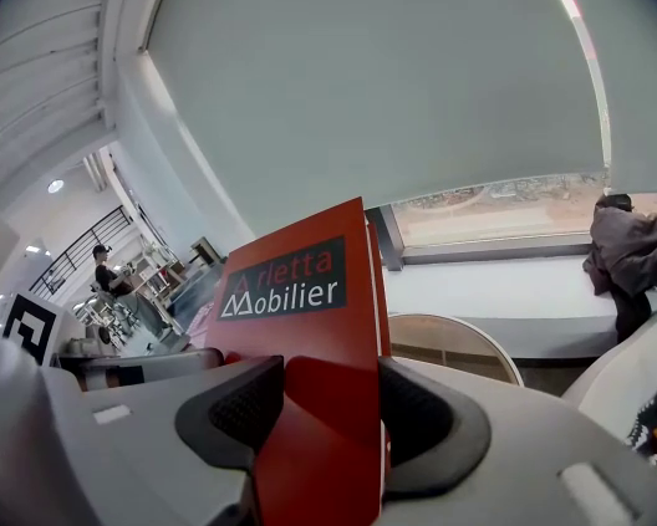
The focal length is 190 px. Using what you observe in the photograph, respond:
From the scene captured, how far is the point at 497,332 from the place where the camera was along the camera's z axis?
0.441 m

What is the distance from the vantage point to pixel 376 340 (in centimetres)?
10.2

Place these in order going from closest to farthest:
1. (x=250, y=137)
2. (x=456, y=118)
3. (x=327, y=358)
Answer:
(x=327, y=358), (x=456, y=118), (x=250, y=137)

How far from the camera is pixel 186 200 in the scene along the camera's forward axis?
1081mm

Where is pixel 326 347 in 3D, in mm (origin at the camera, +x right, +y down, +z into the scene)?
(-1, 52, 110)

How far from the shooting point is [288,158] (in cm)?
73.9

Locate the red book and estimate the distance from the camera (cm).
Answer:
(310, 351), 11.3 cm

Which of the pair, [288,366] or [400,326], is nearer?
[288,366]

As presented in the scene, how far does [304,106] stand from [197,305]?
117.3 centimetres

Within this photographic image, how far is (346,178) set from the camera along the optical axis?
676 millimetres

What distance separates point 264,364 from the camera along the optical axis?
0.307 feet

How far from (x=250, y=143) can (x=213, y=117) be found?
31.1 centimetres

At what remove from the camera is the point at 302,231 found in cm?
14.8

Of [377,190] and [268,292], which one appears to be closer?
[268,292]

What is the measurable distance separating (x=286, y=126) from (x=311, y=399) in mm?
836

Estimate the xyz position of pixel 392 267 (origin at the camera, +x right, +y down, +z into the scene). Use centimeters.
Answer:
(31.2, 2.4, 89.3)

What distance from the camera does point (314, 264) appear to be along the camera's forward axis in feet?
0.438

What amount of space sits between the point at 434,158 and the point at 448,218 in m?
0.350
